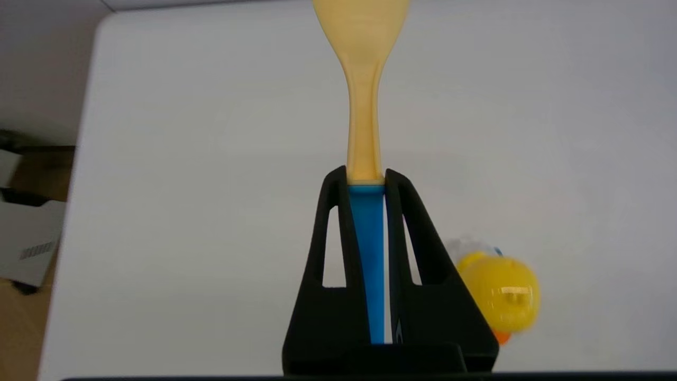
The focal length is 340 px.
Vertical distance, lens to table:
35 centimetres
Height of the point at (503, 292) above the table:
11 centimetres
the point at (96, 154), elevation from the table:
0 centimetres
